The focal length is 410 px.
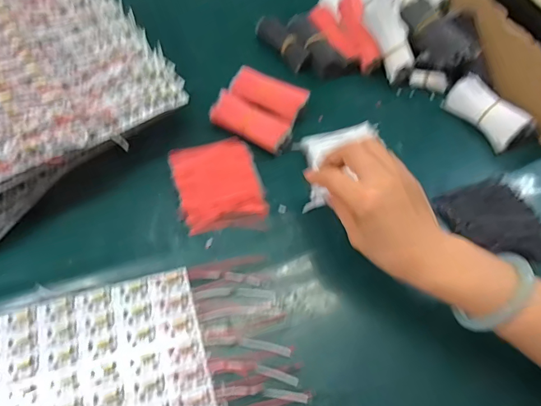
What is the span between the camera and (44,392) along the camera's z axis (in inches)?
12.95

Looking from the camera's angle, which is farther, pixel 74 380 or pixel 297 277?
pixel 297 277

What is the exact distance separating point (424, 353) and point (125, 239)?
30.5 cm

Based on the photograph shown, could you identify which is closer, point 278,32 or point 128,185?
point 128,185

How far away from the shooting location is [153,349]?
1.161ft

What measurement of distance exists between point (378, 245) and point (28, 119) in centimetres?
33.7

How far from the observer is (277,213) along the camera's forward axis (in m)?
0.433

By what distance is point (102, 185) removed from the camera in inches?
17.76

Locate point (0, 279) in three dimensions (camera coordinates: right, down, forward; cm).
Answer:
(-25.7, 7.3, 36.8)

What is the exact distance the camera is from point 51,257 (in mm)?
386

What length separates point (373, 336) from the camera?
1.237 ft

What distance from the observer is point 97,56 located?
1.405ft

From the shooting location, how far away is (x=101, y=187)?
450 mm

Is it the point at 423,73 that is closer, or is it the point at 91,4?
the point at 91,4

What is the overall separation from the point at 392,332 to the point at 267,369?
121 millimetres

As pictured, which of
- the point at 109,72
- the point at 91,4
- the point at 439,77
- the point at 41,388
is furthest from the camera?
the point at 439,77

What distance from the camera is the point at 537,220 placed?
43.9cm

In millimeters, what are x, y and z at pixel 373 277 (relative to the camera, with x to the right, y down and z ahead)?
(97, 73, 398)

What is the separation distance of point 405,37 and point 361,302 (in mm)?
320

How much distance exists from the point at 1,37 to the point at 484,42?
535mm

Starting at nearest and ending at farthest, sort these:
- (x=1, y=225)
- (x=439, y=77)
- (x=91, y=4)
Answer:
(x=1, y=225) → (x=91, y=4) → (x=439, y=77)

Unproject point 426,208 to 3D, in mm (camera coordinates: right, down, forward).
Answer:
(131, 6, 359)

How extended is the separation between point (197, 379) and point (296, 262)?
145 mm
